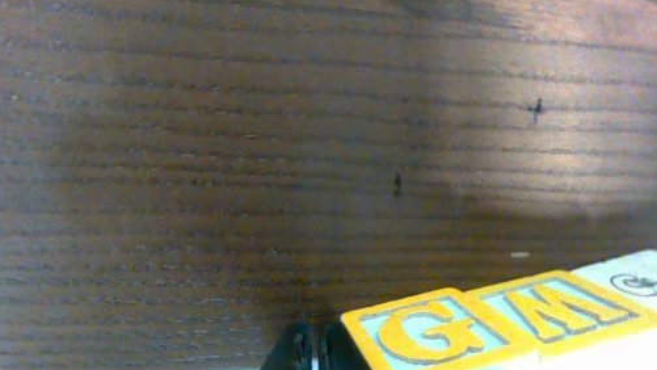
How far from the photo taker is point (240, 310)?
0.091 m

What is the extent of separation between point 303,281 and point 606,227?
0.081 m

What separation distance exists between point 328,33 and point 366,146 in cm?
2.4

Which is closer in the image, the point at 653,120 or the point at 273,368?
the point at 273,368

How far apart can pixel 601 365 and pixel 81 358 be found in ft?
0.331

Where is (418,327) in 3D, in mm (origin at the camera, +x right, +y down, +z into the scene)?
(18, 29, 87)

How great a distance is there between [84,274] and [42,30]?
0.149 feet

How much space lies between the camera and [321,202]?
0.299 ft

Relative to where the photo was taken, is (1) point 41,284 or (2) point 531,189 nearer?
(1) point 41,284

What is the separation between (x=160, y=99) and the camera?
0.262ft

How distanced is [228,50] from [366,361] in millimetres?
62

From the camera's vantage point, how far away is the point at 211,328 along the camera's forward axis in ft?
0.294

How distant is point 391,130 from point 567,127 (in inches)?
1.78

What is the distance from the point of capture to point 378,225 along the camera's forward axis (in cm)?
9.5

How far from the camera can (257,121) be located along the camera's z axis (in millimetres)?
85

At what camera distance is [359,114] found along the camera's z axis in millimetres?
90

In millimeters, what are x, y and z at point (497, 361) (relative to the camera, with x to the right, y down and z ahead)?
(30, 31, 75)

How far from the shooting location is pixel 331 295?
95mm

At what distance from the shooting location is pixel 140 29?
0.077 m

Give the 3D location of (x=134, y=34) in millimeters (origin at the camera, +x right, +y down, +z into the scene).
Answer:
(-35, -27, 77)

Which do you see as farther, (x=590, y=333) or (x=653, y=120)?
(x=653, y=120)
